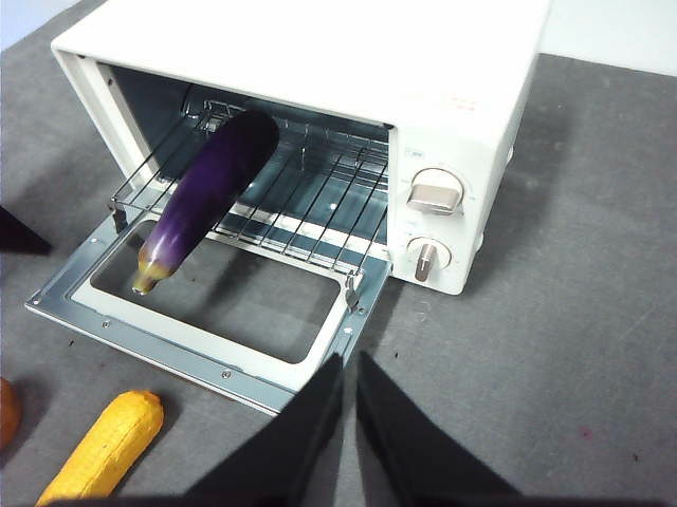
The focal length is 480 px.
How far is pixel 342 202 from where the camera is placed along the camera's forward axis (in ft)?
1.713

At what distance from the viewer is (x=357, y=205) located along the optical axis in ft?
1.700

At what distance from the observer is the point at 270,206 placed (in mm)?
517

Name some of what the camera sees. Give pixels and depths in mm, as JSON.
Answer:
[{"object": "eggplant", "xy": [206, 190], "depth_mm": 426}, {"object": "rack", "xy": [317, 210], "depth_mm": 509}]

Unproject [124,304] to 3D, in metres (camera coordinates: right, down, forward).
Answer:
(-0.208, 0.049, 0.448)

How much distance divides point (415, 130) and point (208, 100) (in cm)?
33.3

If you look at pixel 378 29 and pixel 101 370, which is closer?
pixel 378 29

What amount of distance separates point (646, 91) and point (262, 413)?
2.045 ft

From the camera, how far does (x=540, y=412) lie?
15.28 inches

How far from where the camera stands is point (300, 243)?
0.457m

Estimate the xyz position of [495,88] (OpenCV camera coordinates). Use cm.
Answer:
(9.8, -10.8, 31.5)

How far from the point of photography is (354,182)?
0.534m

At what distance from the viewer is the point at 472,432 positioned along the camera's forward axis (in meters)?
0.382

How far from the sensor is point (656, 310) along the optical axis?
1.436 ft

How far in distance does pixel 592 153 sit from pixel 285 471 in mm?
596

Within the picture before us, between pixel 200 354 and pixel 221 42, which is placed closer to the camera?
pixel 221 42

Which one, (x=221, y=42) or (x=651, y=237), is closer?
(x=221, y=42)
